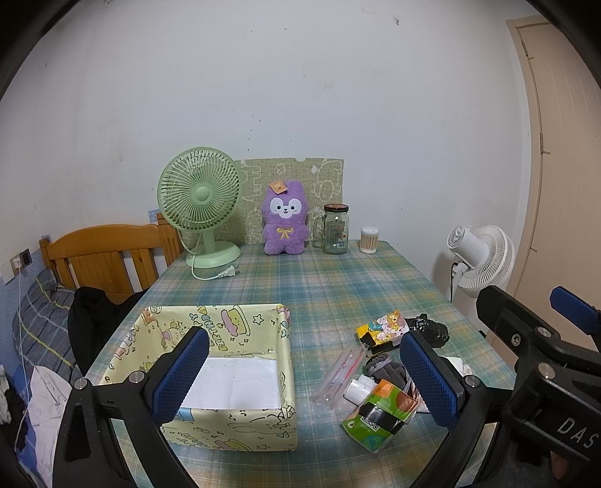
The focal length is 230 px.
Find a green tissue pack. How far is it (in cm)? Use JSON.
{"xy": [379, 417], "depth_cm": 19.4}
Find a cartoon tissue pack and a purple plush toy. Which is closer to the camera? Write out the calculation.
Cartoon tissue pack: pixel (383, 327), depth ≈ 32.4 cm
Purple plush toy: pixel (286, 221), depth ≈ 65.2 cm
Compare the depths: 32.4 < 65.2
Answer: cartoon tissue pack
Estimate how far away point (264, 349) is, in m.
0.300
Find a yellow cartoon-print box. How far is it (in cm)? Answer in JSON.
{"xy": [225, 330], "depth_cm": 28.3}
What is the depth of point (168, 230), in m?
0.678
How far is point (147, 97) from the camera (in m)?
0.508
